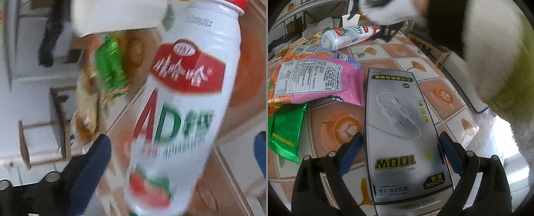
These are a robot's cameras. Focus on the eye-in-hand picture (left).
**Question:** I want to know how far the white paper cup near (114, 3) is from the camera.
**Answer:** Relative to the camera, the white paper cup near (114, 3) sits at a depth of 15.0 cm.

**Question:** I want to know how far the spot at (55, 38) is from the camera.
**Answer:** Relative to the camera, the spot at (55, 38) sits at a depth of 112.4 cm.

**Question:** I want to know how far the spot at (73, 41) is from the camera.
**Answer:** Relative to the camera, the spot at (73, 41) sits at a depth of 118.7 cm.

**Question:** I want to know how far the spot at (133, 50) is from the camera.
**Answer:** Relative to the camera, the spot at (133, 50) sits at a depth of 24.2 cm.

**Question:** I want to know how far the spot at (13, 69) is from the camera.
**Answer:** Relative to the camera, the spot at (13, 69) sits at a depth of 105.6 cm.

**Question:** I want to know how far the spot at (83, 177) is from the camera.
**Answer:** Relative to the camera, the spot at (83, 177) sits at a depth of 9.2 cm.

